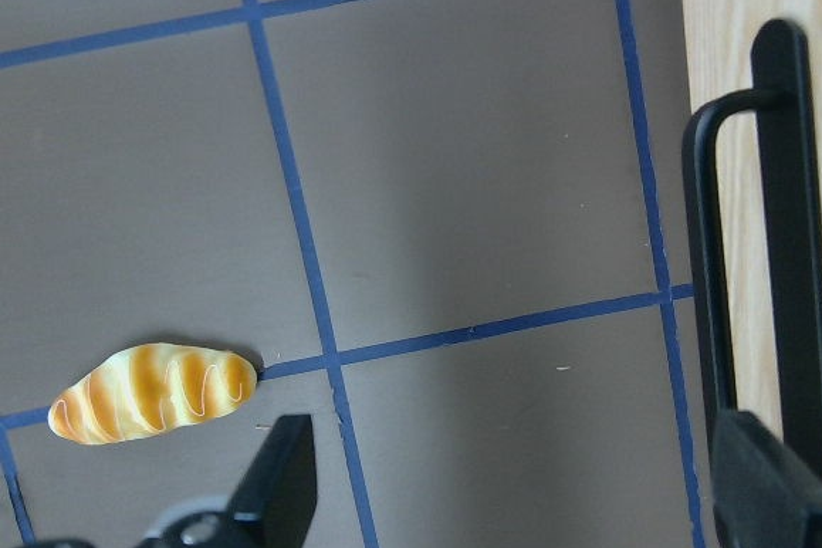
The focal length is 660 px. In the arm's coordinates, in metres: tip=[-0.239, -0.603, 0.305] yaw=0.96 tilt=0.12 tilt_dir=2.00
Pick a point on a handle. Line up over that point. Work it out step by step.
Handle: at (781, 92)
Where the gripper would land: (466, 279)
Gap right in the image ≈ 0.115 m
Gap up in the image ≈ 0.094 m
Image right, in the arm's axes = (cos(yaw), sin(yaw)) = (cos(0.96), sin(0.96)) = (0.574, 0.819)
Image up, in the arm's axes = (-sin(yaw), cos(yaw)) = (-0.819, 0.574)
Move = gap right * image right + gap up * image up = 0.115 * (0.574, 0.819) + 0.094 * (-0.819, 0.574) = (-0.011, 0.148) m
New position = tip + move = (-0.239, -0.603) + (-0.011, 0.148) = (-0.250, -0.455) m
Length of the move = sqrt((-0.011)^2 + 0.148^2) = 0.148 m
Already lined up (within 0.02 m)? 0.148 >= 0.02, so no
